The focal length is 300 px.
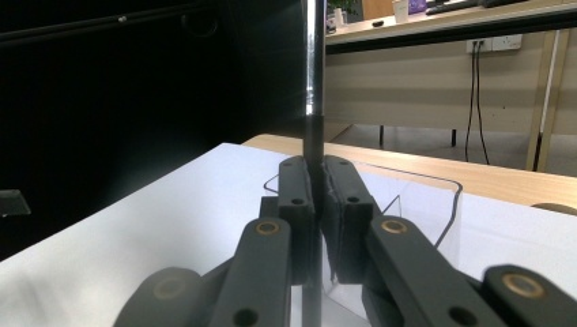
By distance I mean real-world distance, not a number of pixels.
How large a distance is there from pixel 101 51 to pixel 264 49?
0.663 meters

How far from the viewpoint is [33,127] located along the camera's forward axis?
96.2 cm

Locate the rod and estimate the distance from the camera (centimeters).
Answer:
[313, 82], 10.2 centimeters

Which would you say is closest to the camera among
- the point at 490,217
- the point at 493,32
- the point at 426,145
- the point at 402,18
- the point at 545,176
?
the point at 490,217

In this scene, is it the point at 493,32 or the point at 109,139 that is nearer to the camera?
the point at 493,32

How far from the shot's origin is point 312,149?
0.343 feet

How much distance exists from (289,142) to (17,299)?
461 millimetres

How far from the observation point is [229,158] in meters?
0.559

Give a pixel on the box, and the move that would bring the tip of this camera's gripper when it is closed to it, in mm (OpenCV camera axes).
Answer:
(423,198), offset (82, 17, 86)

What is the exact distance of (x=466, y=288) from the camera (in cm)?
5.0

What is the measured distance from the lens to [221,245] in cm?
33.7

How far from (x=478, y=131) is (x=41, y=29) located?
1.720 m

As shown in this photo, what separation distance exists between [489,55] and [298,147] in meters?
1.023

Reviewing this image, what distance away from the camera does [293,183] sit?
9.0 centimetres

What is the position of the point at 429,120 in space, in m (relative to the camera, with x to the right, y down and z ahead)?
(0.682, -0.204, 1.423)

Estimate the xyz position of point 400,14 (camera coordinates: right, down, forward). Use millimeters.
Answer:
(534, -704, 1393)

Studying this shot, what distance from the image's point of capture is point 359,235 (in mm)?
77

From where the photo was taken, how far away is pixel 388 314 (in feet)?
0.213

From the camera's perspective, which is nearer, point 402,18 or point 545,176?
point 545,176
